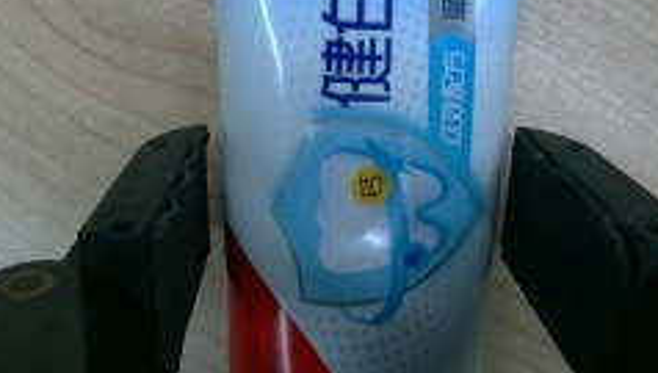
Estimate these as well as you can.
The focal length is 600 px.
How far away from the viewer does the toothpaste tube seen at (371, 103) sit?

0.088 m

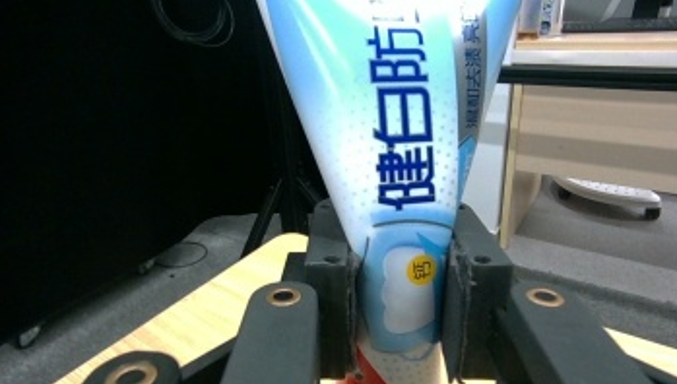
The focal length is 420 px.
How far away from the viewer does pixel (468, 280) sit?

0.073 m

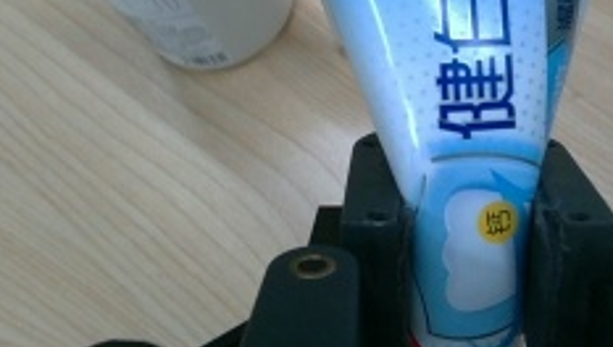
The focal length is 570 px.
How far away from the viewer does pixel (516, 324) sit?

0.085 m

